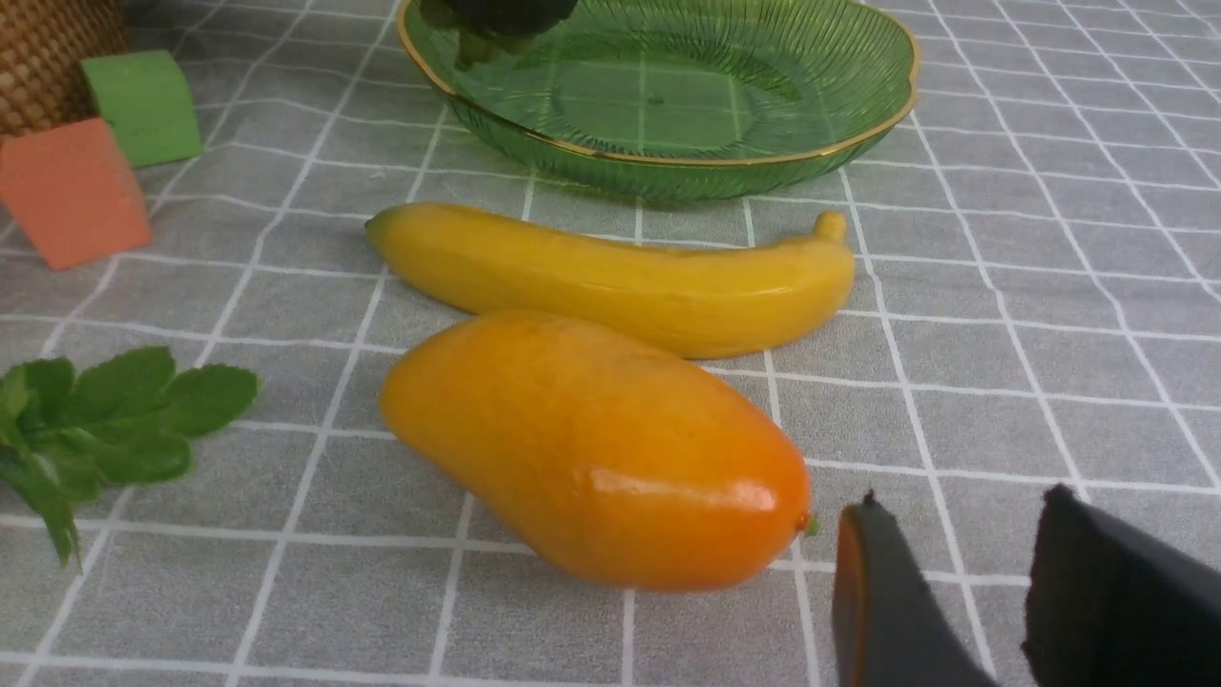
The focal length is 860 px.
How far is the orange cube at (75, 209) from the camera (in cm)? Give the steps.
True size ≈ 4.7 cm
Edges: (52, 129), (90, 261)
Size in pixels = √((90 − 52)² + (261 − 129)²) = 137 px
Distance = focal length × true size / size in pixels = 860 × 4.7 / 137 = 29.5 cm
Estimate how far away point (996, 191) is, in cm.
39.8
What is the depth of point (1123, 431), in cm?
29.2
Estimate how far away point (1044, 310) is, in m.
0.337
